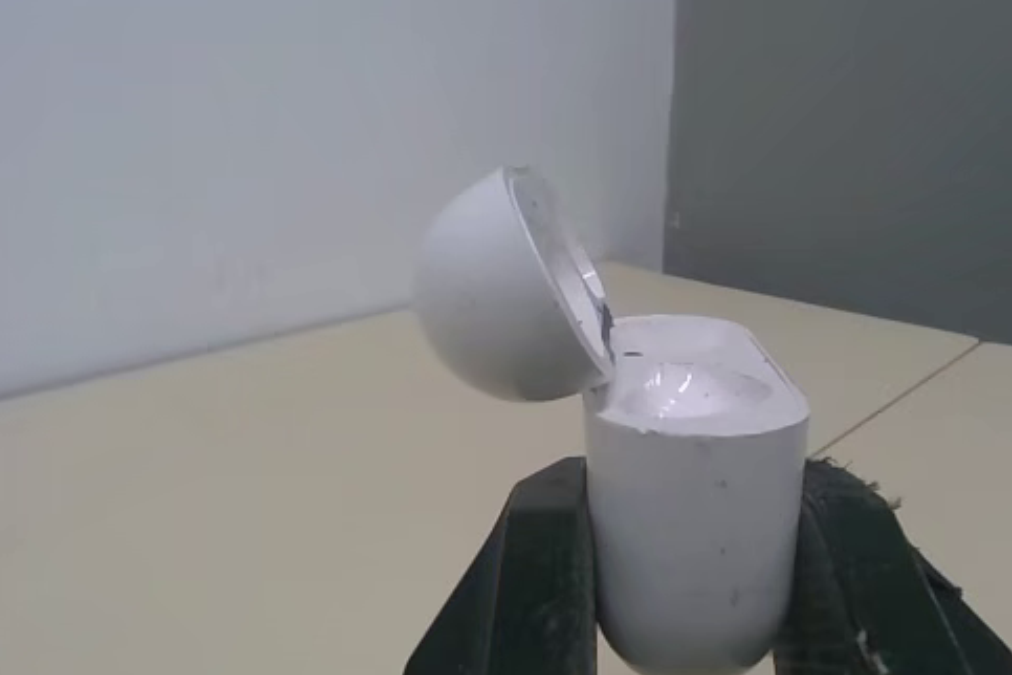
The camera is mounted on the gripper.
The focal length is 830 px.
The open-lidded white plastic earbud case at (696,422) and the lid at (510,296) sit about 0.02m from each other.
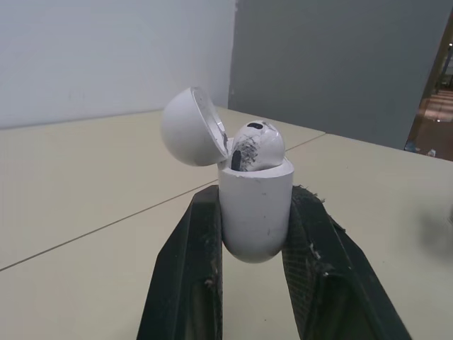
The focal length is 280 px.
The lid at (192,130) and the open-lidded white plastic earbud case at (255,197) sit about 0.02m from each other.
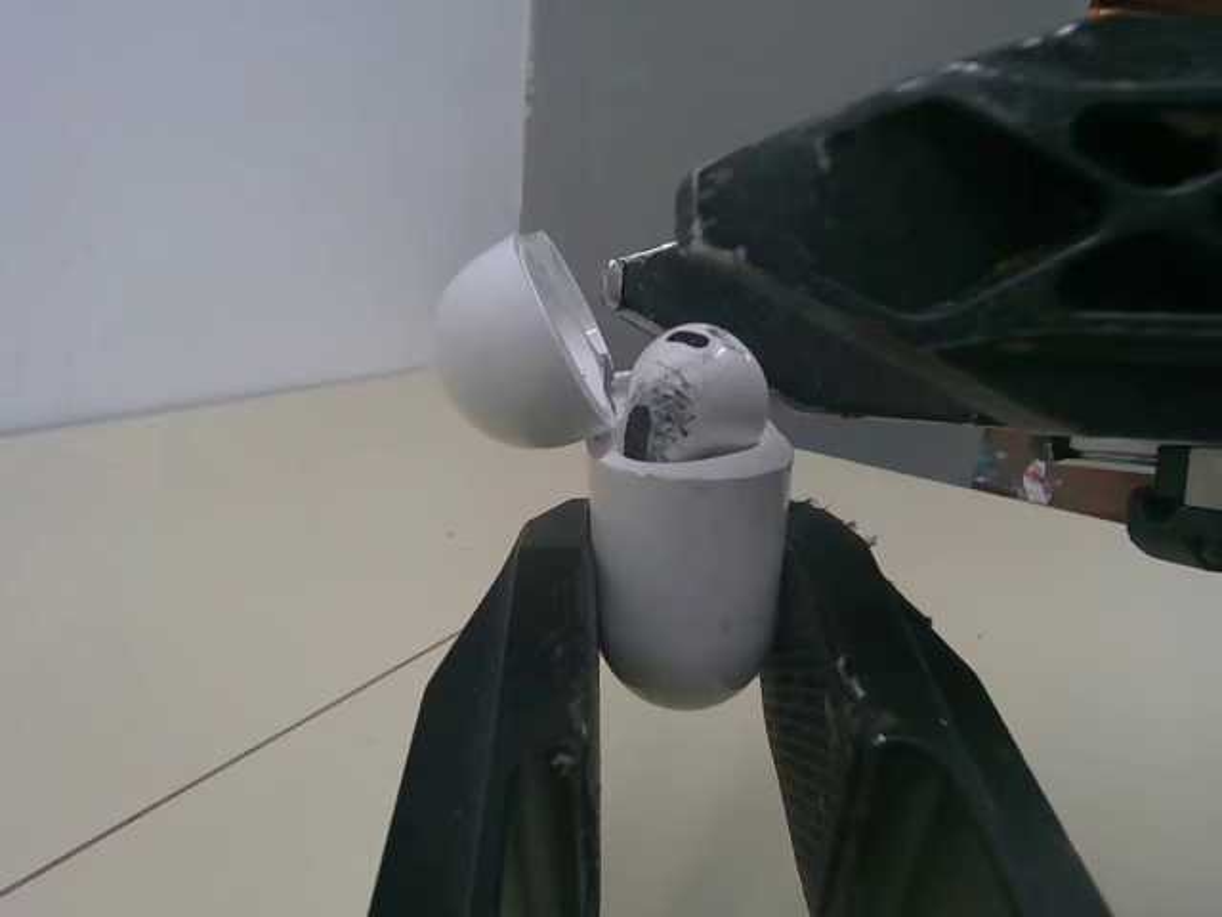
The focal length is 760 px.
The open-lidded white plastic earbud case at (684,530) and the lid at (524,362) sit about 0.02m from each other.
